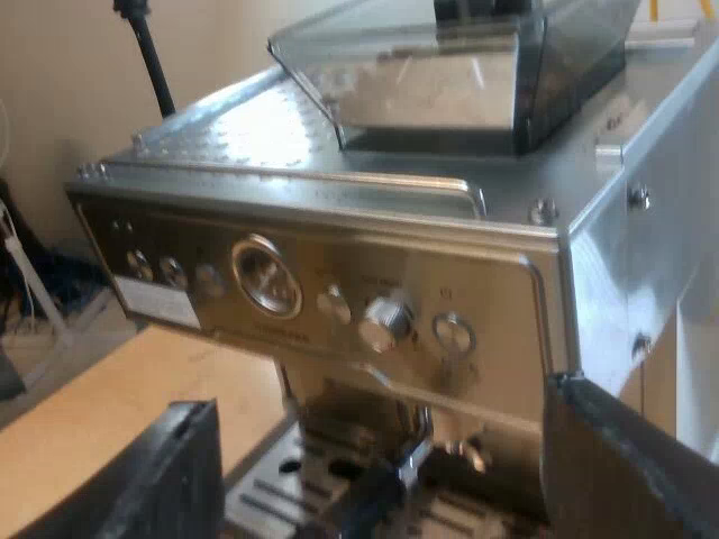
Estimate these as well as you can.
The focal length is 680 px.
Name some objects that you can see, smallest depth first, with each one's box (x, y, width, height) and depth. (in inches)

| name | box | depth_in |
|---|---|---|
| silver espresso machine | [66, 0, 653, 538] | 10.0 |
| black portafilter | [293, 463, 111, 76] | 14.0 |

